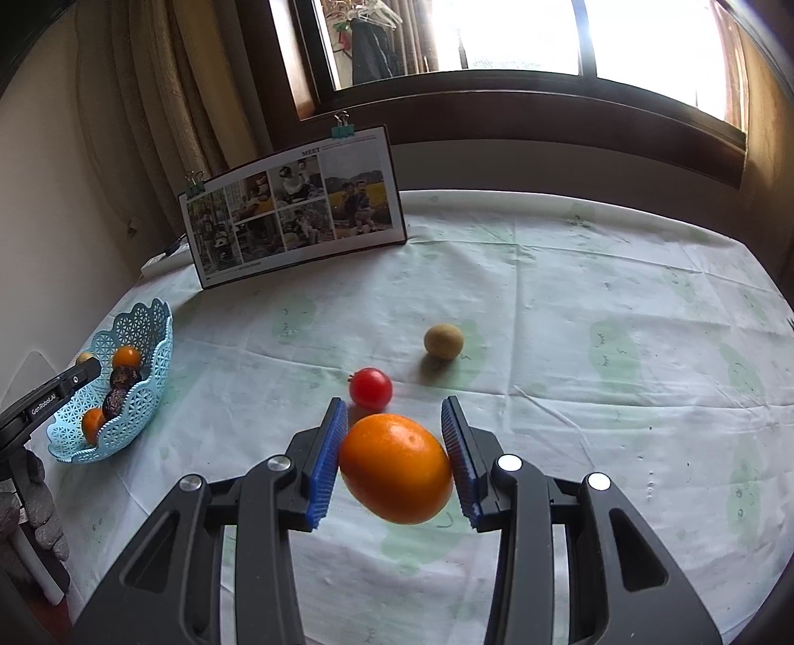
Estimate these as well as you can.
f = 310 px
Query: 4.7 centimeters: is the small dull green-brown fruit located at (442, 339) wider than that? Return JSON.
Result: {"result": false}
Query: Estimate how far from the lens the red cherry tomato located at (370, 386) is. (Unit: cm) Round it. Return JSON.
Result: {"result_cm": 18}
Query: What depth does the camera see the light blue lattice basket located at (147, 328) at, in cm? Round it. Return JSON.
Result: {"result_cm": 28}
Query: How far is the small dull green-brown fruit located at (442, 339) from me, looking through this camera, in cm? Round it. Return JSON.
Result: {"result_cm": 20}
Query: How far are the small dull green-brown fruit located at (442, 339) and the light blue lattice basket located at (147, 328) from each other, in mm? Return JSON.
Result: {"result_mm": 336}
